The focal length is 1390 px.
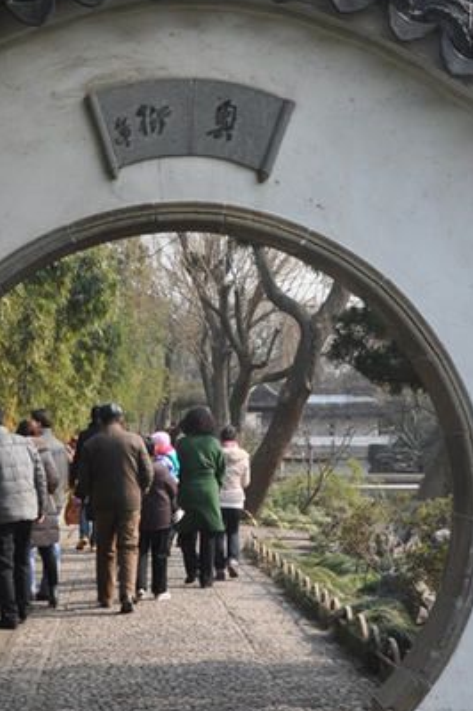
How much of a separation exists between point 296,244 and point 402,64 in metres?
0.85

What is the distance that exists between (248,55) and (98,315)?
37.0 feet

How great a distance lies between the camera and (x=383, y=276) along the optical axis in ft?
18.4

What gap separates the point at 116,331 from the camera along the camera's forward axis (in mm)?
19289

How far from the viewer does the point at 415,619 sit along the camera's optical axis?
10080mm

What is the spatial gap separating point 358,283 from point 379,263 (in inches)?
4.6

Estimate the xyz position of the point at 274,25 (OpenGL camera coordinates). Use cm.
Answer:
(16, 135, -560)

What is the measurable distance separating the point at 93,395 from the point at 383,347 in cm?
1051

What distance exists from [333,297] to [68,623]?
8446mm

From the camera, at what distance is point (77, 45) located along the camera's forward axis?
18.2 ft

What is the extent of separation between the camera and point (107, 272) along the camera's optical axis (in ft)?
55.4

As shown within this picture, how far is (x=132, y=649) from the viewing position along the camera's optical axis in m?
10.1

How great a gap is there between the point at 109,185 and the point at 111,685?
171 inches

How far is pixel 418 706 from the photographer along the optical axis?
5.56 meters

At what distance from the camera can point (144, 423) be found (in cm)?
4649

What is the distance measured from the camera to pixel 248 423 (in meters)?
44.1

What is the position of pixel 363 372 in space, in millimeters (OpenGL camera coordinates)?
(1005, -127, -11038)

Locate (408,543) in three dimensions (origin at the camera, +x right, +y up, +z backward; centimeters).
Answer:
(168, -183, -1384)
